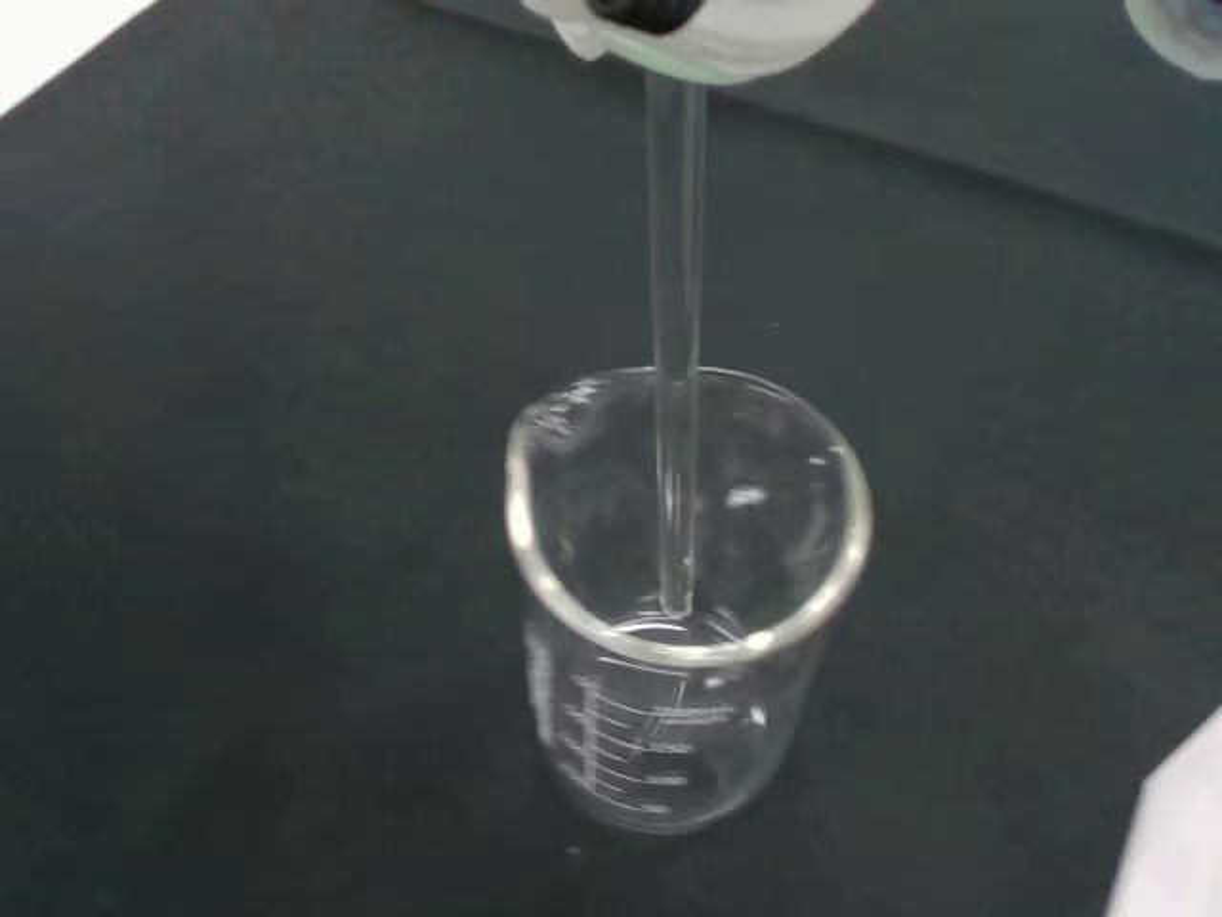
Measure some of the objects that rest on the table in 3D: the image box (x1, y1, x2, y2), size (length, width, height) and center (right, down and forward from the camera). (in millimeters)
clear glass beaker: [506, 369, 873, 833], [67, 65, 98], [13, 38, 259] mm

